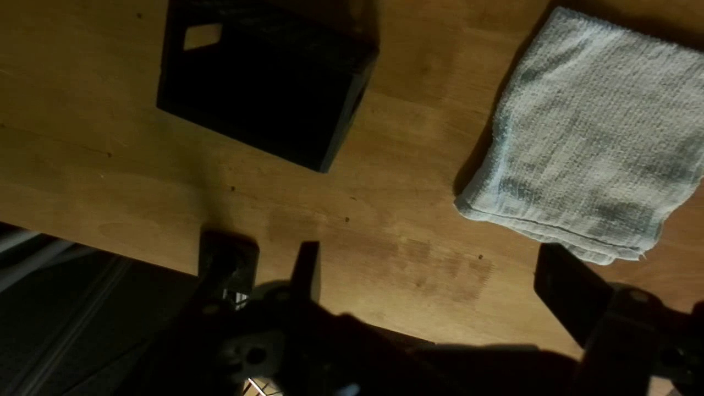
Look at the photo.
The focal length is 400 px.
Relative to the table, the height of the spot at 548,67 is 1.5cm.
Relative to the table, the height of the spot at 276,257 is 0.0cm.
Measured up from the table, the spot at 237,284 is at 2.2cm.
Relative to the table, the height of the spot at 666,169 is 1.6cm.
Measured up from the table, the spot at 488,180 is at 3.1cm.
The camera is 40.3cm above the table.
